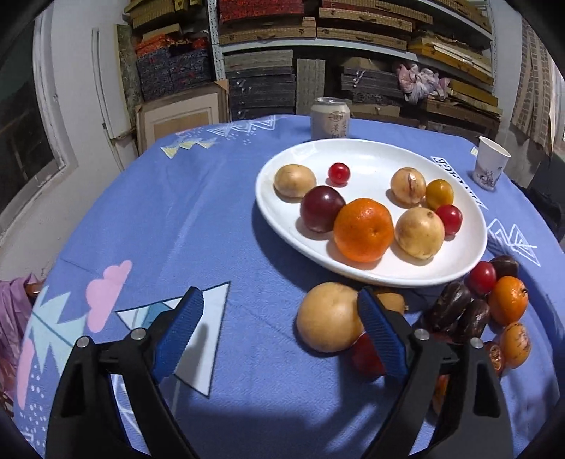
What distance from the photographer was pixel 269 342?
0.133m

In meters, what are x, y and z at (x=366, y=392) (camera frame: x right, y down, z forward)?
(0.054, 0.099, 0.100)

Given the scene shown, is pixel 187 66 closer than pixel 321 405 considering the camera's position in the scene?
No

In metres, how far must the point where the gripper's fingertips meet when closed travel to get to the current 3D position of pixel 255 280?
0.043

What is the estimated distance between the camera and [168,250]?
0.198m

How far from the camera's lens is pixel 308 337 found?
0.382 feet

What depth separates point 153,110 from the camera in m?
1.025

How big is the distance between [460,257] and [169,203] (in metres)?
0.331

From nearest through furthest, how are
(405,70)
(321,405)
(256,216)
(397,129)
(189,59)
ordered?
(321,405) < (256,216) < (397,129) < (405,70) < (189,59)

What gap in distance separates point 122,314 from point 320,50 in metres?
1.405

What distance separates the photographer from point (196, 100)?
100.7 cm

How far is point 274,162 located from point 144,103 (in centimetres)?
136.9

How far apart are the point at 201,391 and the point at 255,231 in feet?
0.488

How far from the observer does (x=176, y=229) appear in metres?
0.219

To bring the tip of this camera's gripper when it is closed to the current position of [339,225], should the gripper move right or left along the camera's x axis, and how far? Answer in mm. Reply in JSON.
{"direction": "right", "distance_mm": 43}

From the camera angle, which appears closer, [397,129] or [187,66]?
[397,129]

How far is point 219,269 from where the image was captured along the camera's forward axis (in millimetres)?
179

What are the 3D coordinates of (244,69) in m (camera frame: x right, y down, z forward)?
(-0.196, -0.932, 0.973)

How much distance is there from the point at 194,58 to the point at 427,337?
59.80 inches

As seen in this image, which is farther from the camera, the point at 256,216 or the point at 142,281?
the point at 256,216

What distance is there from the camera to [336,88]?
1.067 meters

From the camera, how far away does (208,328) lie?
0.141 meters

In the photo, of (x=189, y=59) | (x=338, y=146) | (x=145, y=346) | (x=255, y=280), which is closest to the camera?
(x=145, y=346)

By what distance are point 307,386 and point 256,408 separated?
0.035 m

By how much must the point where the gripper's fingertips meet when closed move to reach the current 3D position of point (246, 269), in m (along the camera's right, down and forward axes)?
(-0.027, -0.004, 0.048)

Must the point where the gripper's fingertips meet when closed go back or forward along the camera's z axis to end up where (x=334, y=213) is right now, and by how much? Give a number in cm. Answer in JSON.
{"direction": "forward", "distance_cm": 3.7}

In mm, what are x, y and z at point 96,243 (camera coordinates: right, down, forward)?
(-234, 14, 206)
